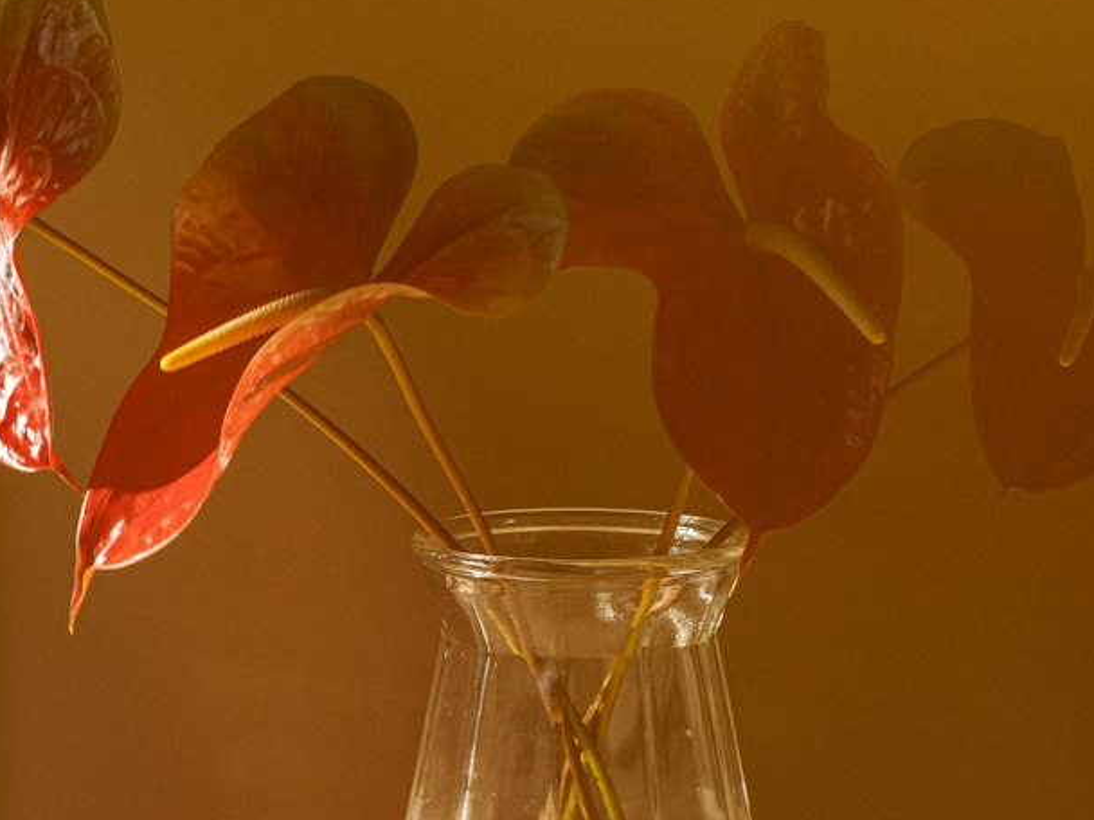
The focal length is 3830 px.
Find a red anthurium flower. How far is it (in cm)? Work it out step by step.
Position in the image: (295, 288)
Edge pixels: (74, 590), (522, 169)
Size in the image = √((522 - 74)² + (590 - 169)²) = 615 px
Actual size ≈ 15.0 cm
Depth = focal length × actual size / size in the image = 3830 × 15.0 / 615 = 93.4 cm
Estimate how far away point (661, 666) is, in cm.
101.1
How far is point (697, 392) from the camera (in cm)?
95.5
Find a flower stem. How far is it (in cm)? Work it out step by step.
Position in the image: (286, 398)
Edge pixels: (33, 214), (454, 538)
Size in the image = √((454 - 33)² + (538 - 214)²) = 531 px
Actual size ≈ 13.9 cm
Depth = focal length × actual size / size in the image = 3830 × 13.9 / 531 = 100.3 cm
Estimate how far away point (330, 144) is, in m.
0.942
